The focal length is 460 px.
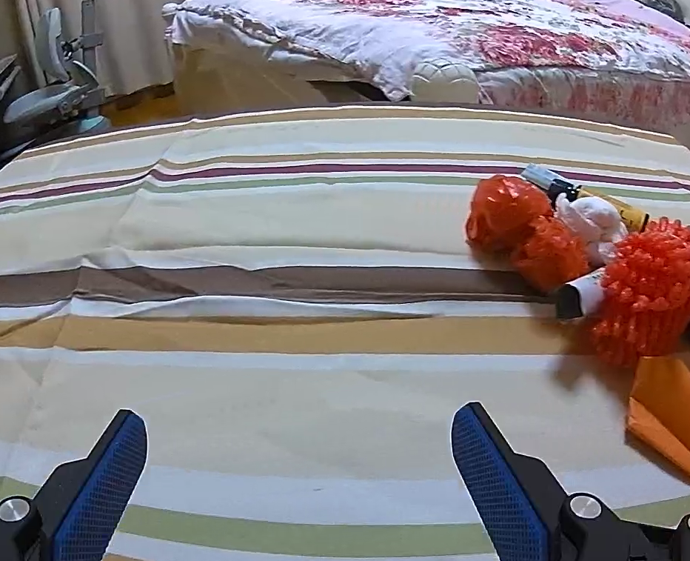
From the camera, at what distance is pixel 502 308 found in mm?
214

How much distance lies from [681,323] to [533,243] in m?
0.08

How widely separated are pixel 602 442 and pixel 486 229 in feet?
0.40

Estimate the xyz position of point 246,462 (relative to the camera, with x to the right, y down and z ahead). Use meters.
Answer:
(-0.035, 0.067, 0.156)

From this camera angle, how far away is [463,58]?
601 millimetres

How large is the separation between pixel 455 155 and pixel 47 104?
6.597 feet

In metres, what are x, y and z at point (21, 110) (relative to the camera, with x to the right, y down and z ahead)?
(-1.463, -0.810, 1.599)

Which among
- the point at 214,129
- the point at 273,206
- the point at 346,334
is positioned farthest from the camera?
the point at 214,129

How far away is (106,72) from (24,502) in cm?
284.7

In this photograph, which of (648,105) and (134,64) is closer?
(648,105)

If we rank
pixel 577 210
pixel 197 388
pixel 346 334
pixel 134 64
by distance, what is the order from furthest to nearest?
pixel 134 64, pixel 577 210, pixel 346 334, pixel 197 388

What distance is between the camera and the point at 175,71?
1914 mm

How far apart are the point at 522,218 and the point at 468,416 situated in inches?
5.47

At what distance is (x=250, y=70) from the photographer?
1022 millimetres

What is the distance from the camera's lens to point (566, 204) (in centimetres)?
23.1

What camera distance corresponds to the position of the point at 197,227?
0.27 m

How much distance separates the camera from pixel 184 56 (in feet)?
5.54

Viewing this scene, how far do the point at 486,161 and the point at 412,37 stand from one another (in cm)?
40.0

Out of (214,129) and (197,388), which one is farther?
(214,129)

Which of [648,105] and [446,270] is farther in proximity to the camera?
[648,105]

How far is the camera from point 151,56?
7.591 feet

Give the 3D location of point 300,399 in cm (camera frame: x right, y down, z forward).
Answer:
(-1.7, 4.8, 17.8)

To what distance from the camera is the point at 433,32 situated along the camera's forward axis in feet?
2.10
